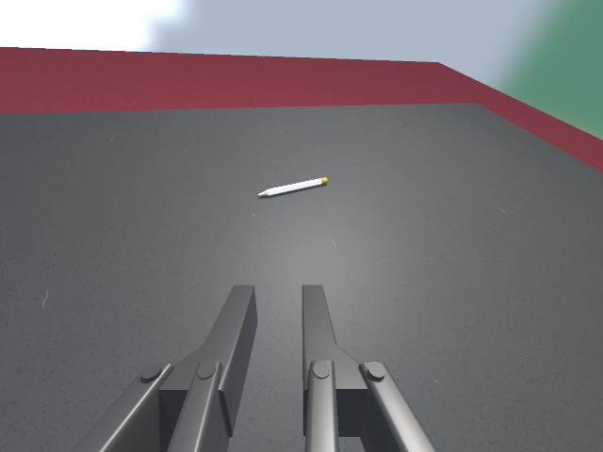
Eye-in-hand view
1. In terms of distance to the camera, which is greater: the pencil near [294, 186] or pixel [472, 117]?
pixel [472, 117]
2. I'd like the distance from the camera to pixel [363, 218]. Use m. Number only.
0.330
3. What depth would a depth sensor at the camera report for pixel [517, 131]? Use m. Number only.
0.594
4. Checking: how far is pixel [297, 409] from my camera right now? Use m. Number only.
0.183
